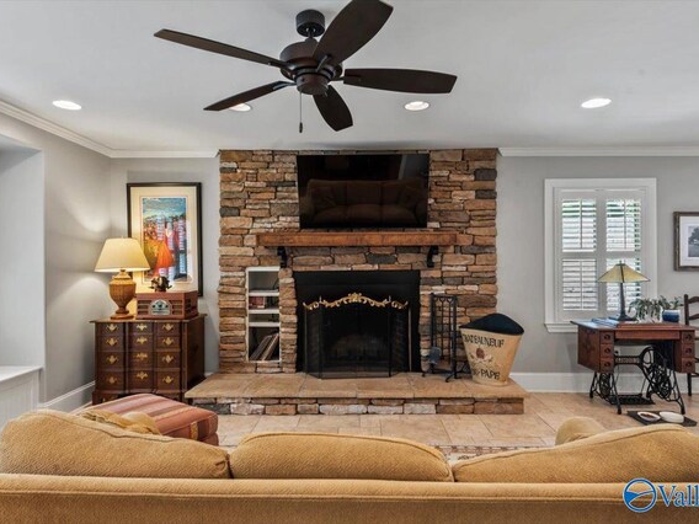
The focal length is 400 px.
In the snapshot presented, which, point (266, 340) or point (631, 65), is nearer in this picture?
point (631, 65)

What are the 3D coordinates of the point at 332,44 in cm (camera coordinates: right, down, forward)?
(-6, -82, 152)

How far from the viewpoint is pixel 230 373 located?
4.08m

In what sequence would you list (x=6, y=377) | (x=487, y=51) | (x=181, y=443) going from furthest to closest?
(x=6, y=377)
(x=487, y=51)
(x=181, y=443)

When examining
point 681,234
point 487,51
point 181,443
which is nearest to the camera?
point 181,443

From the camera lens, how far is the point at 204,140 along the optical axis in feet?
12.5

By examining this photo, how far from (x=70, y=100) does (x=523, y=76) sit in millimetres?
3094

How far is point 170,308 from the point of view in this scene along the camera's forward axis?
372cm

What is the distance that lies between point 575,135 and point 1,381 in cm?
510

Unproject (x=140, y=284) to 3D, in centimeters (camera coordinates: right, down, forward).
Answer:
(-215, 24, 416)

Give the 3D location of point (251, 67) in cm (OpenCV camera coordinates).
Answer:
(-57, -115, 236)

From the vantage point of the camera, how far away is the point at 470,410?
3426 mm

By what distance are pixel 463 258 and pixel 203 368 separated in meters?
2.91

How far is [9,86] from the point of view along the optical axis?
2642 millimetres

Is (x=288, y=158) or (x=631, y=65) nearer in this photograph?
(x=631, y=65)

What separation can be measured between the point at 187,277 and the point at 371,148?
90.9 inches

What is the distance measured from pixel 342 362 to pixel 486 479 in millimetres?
3005

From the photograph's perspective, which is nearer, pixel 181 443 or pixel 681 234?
pixel 181 443

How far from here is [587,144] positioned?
389 centimetres

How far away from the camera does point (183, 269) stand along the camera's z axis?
4.17m

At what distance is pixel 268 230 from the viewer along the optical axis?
13.6 feet

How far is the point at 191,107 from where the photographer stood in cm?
300

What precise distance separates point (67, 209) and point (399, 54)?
3.19 metres
